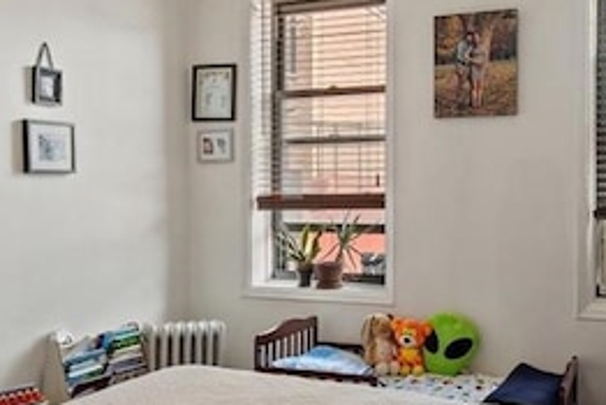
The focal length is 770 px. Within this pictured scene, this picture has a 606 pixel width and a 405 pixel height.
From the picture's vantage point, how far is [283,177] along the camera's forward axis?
4.34m

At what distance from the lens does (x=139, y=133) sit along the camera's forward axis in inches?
160

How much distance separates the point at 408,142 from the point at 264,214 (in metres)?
0.95

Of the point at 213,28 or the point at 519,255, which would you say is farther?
the point at 213,28

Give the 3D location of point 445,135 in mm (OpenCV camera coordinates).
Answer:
(699, -331, 3828)

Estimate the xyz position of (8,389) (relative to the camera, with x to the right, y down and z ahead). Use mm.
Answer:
(-1261, 800, 3255)

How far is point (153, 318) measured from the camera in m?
4.14

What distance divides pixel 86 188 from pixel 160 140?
2.07 feet

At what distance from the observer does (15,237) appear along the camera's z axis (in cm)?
332

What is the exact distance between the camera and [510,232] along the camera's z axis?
12.1 feet

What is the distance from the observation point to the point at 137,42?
4058 millimetres

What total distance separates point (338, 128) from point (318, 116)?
142mm

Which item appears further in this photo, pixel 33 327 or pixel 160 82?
pixel 160 82

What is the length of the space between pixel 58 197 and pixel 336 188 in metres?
1.47

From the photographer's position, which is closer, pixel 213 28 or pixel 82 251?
pixel 82 251

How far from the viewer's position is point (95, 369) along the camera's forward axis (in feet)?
11.8

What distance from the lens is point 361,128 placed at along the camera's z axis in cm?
416

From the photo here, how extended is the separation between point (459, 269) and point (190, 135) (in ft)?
5.58

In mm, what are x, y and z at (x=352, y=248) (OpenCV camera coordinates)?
(267, 252, 4191)

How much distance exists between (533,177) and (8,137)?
238 centimetres

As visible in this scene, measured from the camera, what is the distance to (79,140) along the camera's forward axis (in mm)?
3670
